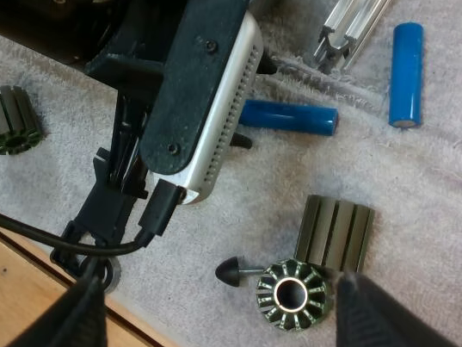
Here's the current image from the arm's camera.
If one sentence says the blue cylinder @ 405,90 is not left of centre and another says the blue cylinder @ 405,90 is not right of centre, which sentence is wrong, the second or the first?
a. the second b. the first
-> a.
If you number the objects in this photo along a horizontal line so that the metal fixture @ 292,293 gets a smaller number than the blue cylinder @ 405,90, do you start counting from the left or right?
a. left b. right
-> a.
